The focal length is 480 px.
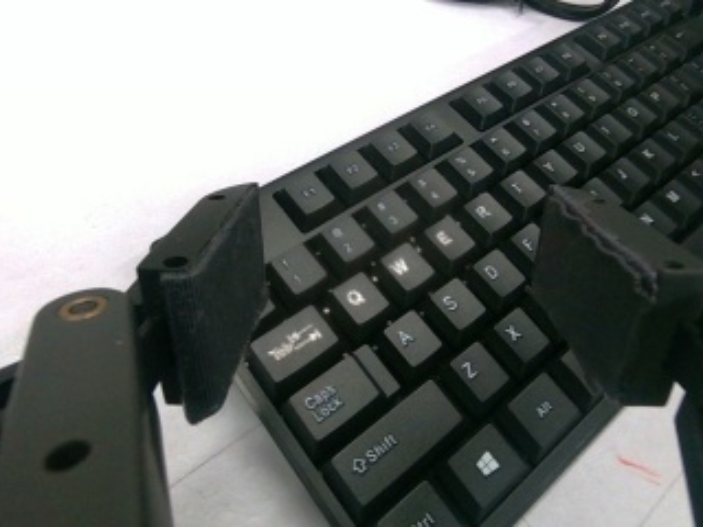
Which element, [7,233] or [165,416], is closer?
[165,416]

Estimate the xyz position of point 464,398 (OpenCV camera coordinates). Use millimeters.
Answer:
(32, 38, 135)

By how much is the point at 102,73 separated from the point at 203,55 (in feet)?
0.145

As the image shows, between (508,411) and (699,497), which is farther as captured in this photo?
(508,411)

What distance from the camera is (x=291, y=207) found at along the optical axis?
0.525ft

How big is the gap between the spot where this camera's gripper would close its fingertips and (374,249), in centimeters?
4.6

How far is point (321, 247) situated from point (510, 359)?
6.8 centimetres

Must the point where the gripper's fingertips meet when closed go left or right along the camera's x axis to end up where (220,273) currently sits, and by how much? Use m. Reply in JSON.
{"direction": "left", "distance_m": 0.032}

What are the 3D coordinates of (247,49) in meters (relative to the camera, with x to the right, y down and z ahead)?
(-0.050, -0.102, 0.229)

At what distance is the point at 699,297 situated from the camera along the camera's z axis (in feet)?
0.241

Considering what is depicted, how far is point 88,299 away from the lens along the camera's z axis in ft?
0.258

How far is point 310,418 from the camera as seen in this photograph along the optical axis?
126mm

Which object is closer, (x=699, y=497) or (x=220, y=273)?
(x=699, y=497)

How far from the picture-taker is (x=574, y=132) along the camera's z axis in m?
0.194

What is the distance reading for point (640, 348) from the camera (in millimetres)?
77

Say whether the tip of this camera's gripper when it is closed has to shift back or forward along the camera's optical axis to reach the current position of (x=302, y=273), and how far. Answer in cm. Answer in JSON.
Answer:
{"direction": "forward", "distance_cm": 3.9}

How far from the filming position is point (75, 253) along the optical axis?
6.55 inches

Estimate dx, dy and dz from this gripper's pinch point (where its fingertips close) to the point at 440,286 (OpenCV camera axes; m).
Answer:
(0.020, 0.012, 0.045)

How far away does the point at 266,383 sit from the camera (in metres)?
0.132

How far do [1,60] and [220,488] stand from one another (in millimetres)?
204

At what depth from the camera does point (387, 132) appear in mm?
182

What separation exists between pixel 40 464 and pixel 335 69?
21.1 cm

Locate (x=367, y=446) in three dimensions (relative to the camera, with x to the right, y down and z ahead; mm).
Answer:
(4, 48, 124)

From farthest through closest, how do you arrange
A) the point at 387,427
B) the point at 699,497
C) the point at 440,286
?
1. the point at 440,286
2. the point at 387,427
3. the point at 699,497

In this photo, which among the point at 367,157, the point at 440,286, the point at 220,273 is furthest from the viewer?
the point at 367,157

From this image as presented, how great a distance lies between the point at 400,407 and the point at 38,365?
0.292 ft

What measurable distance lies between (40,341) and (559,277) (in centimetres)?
9.3
